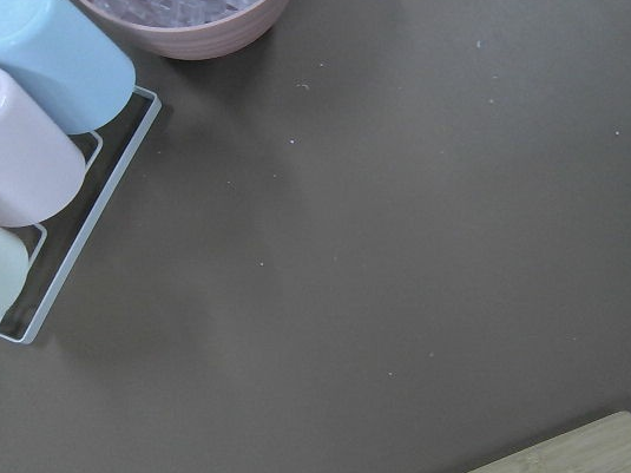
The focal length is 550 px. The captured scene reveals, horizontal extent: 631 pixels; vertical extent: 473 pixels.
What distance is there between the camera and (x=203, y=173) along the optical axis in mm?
476

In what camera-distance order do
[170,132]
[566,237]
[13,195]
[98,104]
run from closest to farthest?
1. [13,195]
2. [98,104]
3. [566,237]
4. [170,132]

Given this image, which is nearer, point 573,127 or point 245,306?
point 245,306

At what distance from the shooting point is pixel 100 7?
1.478 ft

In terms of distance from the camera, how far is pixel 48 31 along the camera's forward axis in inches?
13.13

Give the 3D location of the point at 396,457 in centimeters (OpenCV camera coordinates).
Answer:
(6.1, 16.4, 40.7)

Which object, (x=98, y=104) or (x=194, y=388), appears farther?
(x=194, y=388)

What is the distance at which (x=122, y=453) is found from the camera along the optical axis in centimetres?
41.5

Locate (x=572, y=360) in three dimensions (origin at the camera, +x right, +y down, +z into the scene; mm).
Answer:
(202, 97, 422)

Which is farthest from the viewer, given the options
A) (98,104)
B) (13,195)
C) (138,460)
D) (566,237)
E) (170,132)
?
(170,132)

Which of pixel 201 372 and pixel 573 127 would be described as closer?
pixel 201 372

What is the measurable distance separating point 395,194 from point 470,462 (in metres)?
0.219

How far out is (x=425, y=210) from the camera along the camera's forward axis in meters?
0.461

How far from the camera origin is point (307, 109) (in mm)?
491

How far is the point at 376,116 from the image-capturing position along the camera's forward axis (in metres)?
0.487

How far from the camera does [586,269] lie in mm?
442

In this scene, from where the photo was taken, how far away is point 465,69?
1.635 feet

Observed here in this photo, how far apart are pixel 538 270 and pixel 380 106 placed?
0.197 metres

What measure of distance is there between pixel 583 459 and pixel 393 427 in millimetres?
138

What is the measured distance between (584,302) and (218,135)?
13.31 inches

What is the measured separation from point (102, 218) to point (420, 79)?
0.304 meters

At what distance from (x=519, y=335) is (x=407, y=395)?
3.99 inches

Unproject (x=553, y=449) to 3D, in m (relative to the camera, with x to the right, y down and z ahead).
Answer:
(0.173, 0.155, 0.392)
